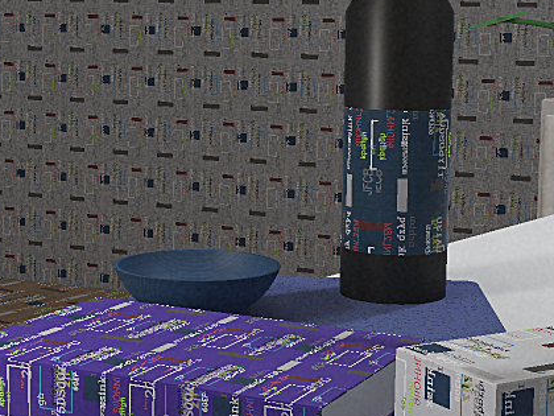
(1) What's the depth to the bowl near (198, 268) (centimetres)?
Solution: About 106.4 centimeters
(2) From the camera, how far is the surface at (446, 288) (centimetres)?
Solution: About 112.1 centimeters
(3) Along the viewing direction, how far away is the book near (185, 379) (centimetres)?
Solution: About 70.9 centimeters
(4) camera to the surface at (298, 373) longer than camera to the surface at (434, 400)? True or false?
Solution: True
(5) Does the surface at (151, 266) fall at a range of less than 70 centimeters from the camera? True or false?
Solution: False
